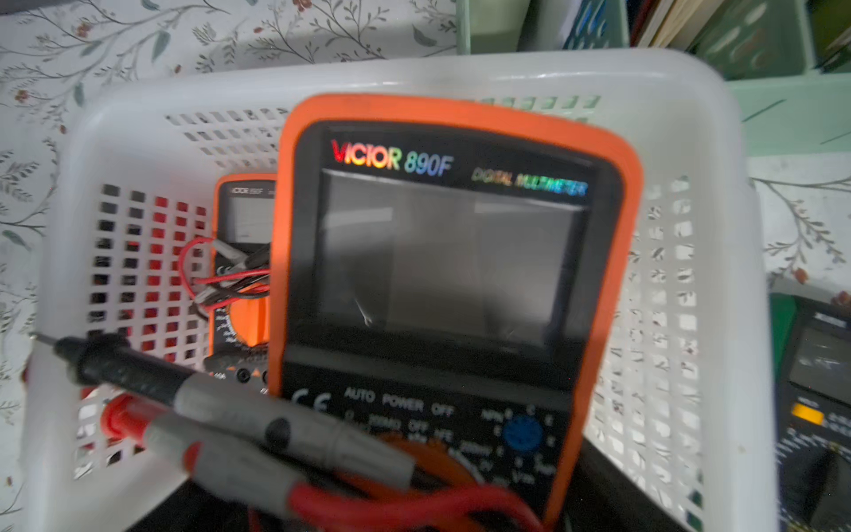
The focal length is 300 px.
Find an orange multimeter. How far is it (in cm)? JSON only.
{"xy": [456, 213], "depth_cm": 6.8}
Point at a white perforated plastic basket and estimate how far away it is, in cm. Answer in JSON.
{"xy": [681, 418], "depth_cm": 14.8}
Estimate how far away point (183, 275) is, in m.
0.220
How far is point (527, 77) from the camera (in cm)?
15.1
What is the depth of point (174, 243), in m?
0.219
